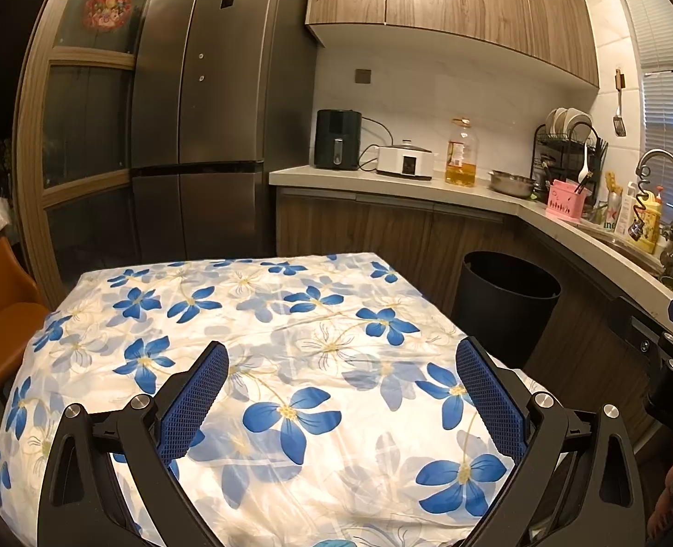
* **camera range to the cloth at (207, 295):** 457 mm
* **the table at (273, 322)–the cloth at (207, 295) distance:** 145 mm
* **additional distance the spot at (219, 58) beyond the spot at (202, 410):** 648 mm
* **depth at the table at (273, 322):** 406 mm
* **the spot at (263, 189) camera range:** 996 mm
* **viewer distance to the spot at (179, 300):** 429 mm
